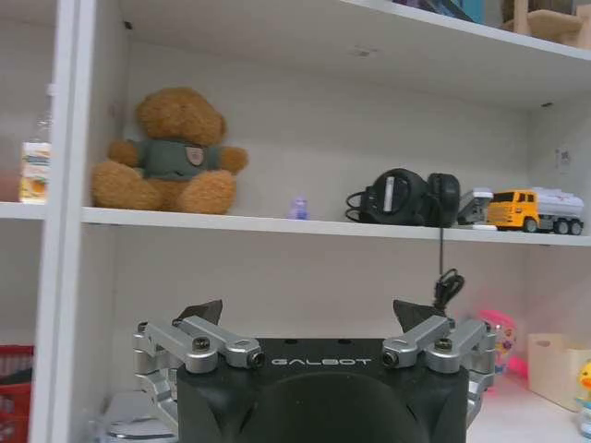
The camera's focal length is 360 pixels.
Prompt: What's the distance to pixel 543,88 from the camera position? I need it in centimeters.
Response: 78.5 centimeters.

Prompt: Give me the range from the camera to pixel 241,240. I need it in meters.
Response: 0.722 meters.

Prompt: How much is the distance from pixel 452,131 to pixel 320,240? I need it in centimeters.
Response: 42.5 centimeters.

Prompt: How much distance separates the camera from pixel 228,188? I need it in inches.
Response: 20.1 inches.

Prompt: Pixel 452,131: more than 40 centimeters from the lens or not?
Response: Yep.

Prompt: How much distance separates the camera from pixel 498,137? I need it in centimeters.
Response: 90.4 centimeters.

